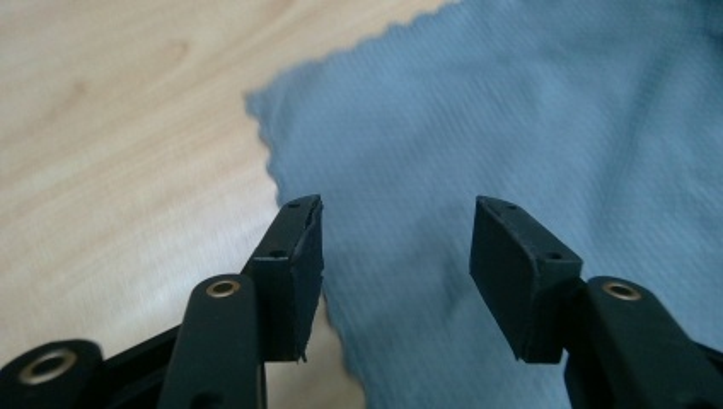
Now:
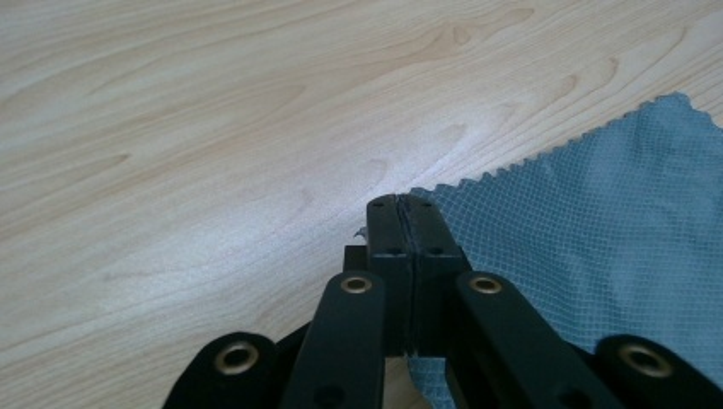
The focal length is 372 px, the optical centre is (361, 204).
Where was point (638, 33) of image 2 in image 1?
out of view
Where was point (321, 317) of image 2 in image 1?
on the gripper
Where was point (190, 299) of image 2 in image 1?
out of view
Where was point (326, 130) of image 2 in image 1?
[119, 14]
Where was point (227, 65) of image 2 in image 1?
out of view
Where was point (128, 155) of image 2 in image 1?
out of view
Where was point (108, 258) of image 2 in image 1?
out of view
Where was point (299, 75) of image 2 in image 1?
out of view
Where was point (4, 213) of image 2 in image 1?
out of view
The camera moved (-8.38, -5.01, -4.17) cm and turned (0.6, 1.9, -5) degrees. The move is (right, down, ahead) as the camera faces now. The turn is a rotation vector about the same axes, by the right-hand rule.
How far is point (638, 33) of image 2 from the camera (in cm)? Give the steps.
In image 1: out of view, so can't triangulate
Estimated depth ≈ 24.1 cm
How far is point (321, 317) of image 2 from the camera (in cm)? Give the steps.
In image 1: it moves with the camera, so can't triangulate
Estimated depth ≈ 6.5 cm
